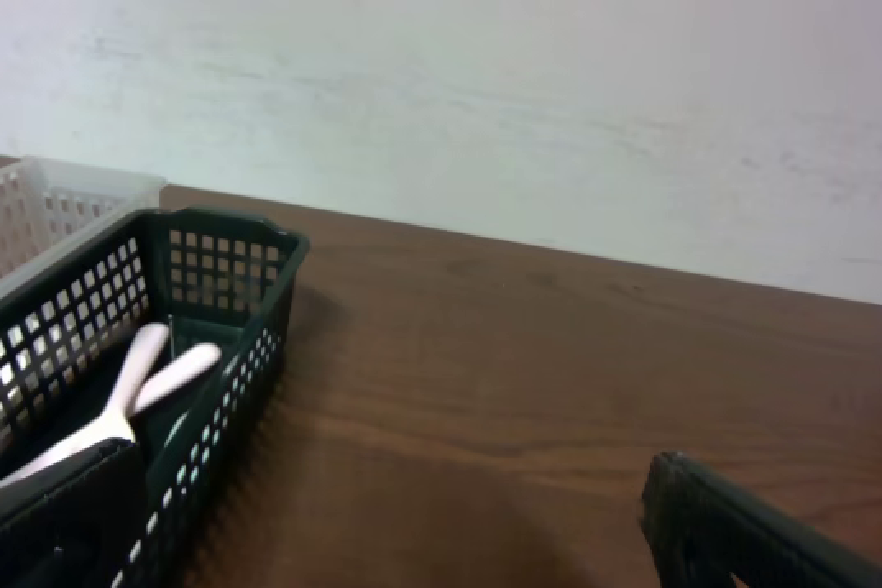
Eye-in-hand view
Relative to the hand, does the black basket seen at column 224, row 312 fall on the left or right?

Left.

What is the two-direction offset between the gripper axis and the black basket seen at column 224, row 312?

Left by 12.6 centimeters, down by 10.8 centimeters.

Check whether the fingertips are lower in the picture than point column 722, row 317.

Yes.

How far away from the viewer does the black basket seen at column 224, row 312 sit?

Approximately 40.1 centimeters.

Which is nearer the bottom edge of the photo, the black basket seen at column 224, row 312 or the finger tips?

The finger tips.

